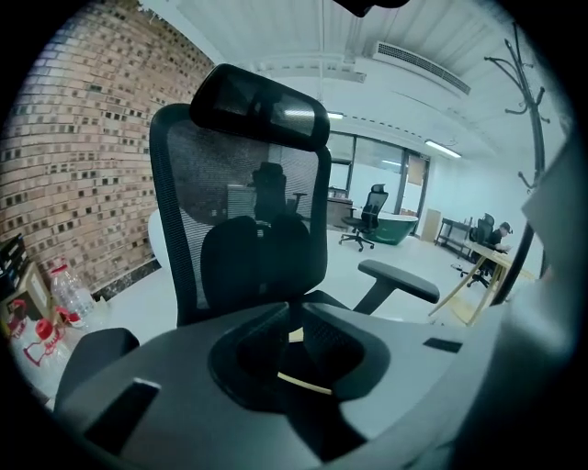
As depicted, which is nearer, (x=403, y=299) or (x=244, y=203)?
(x=244, y=203)

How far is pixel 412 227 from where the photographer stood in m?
3.085

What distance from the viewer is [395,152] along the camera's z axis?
4156 millimetres

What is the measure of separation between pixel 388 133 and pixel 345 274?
5.092 metres

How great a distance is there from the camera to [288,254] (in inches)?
17.05

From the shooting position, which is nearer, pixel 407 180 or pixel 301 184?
pixel 301 184

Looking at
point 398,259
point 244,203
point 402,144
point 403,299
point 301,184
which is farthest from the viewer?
point 402,144

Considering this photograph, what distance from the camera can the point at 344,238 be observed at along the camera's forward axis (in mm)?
3398

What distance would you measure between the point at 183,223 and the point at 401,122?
560.7cm

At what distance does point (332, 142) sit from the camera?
4470 mm

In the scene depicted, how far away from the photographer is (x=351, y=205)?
12.571ft

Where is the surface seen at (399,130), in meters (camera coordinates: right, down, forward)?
(3.546, -3.476, 3.502)

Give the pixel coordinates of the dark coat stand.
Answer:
(525, 83)

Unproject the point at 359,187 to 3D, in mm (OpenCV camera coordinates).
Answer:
(2338, -1616, 4741)

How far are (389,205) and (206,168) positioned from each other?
19.352ft

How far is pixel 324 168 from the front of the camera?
0.514 metres

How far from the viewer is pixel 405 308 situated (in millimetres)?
1312

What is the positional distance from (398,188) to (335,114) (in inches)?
140.34
